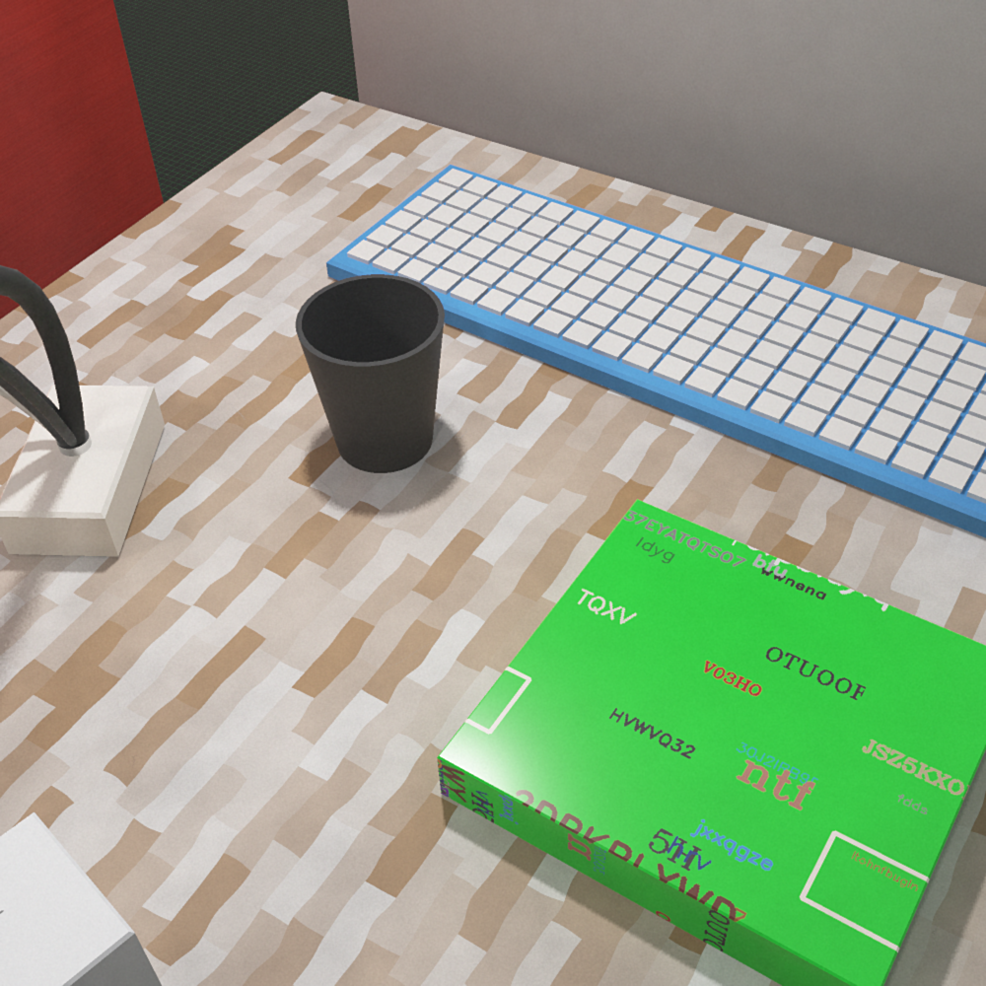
If you stretched a string from the cup near (377, 393) straight to the keyboard near (700, 337), how long would it be, in mm? Answer in JSON. -> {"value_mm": 197}
Estimate how far from the lens the spot at pixel (679, 587) is. Measure in mm. Answer in JSON. -> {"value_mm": 552}
So how far is the spot at pixel (763, 688) from the spot at pixel (604, 470), in mm? Answer in JSON. -> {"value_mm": 169}
i need the depth for the spot at pixel (391, 890)
Measure in mm. Answer in JSON. -> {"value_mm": 486}
depth of the keyboard near (700, 337)
Measure in mm. Answer in JSON. -> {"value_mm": 691}
how far apart the spot at pixel (359, 349) and the spot at pixel (339, 435)
Measure in mm. Answer in JSON. -> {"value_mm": 50}
If I'm looking through this camera, how far away is the cup near (377, 393), in mm? Answer in JSON. -> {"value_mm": 599}
Camera-to-spot at pixel (763, 688) range, in mm? Answer in JSON. -> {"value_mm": 513}
